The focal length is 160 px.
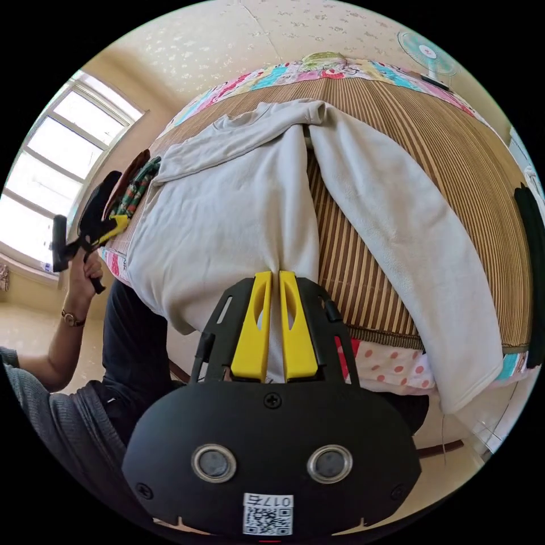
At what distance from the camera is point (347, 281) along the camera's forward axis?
0.448 feet

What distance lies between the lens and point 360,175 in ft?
0.423

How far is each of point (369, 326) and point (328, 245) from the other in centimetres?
8.6

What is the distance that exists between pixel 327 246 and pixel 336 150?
11.8 centimetres

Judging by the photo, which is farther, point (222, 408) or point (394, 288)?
point (394, 288)

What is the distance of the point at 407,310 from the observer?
0.111 m

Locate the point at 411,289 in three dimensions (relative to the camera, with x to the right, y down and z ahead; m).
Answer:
(0.120, 0.009, 0.104)

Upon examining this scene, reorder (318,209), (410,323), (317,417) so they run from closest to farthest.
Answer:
(317,417)
(410,323)
(318,209)

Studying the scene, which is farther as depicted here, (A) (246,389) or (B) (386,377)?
(B) (386,377)

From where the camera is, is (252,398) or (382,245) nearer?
(252,398)

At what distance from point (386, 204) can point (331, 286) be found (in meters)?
0.098

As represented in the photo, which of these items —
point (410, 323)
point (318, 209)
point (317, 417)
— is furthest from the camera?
point (318, 209)

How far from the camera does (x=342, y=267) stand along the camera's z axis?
14.1 centimetres

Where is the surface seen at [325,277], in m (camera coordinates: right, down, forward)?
(0.051, -0.002, 0.145)

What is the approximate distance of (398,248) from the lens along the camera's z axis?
0.113 meters

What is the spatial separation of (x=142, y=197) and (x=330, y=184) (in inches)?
20.34

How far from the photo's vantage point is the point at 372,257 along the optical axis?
0.132m

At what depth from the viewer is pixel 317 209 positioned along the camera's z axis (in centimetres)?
16.0

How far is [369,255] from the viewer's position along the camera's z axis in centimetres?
13.3

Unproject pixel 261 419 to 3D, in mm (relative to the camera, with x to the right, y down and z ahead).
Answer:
(-3, 45, 39)

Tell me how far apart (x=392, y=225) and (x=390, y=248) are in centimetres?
2.4

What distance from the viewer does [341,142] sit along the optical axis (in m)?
0.138

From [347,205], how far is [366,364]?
0.505ft
